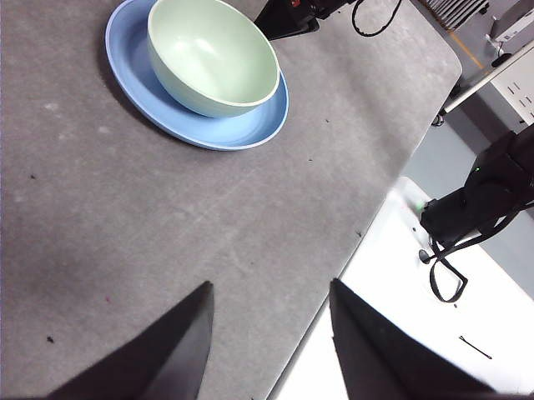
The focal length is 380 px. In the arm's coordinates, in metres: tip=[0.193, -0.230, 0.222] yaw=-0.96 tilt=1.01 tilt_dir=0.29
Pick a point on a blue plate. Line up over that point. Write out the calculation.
Blue plate: pixel (245, 131)
Going straight down, the gripper lands at: (150, 379)
Error right in the image ≈ 0.057 m
Error up in the image ≈ 0.251 m
Image right, in the arm's axes = (cos(yaw), sin(yaw)) = (cos(-0.96), sin(-0.96)) = (0.574, -0.819)
Image up, in the arm's axes = (-sin(yaw), cos(yaw)) = (0.819, 0.574)
Move = error right × image right + error up × image up = 0.057 × (0.574, -0.819) + 0.251 × (0.819, 0.574) = (0.238, 0.097) m
Target = tip + move = (0.193, -0.230) + (0.238, 0.097) = (0.431, -0.133) m
Distance to move = √(0.238² + 0.097²) = 0.257 m
Lined up to begin with (within 0.02 m)? 0.257 ≥ 0.02, so no
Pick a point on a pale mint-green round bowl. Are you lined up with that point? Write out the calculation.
Pale mint-green round bowl: pixel (214, 62)
Going straight down, the gripper lands at: (150, 379)
Error right in the image ≈ 0.011 m
Error up in the image ≈ 0.331 m
Image right, in the arm's axes = (cos(yaw), sin(yaw)) = (cos(-0.96), sin(-0.96)) = (0.574, -0.819)
Image up, in the arm's axes = (-sin(yaw), cos(yaw)) = (0.819, 0.574)
Move = error right × image right + error up × image up = 0.011 × (0.574, -0.819) + 0.331 × (0.819, 0.574) = (0.277, 0.181) m
Target = tip + move = (0.193, -0.230) + (0.277, 0.181) = (0.470, -0.049) m
Distance to move = √(0.277² + 0.181²) = 0.331 m
Lined up (within 0.02 m)? 0.331 ≥ 0.02, so no
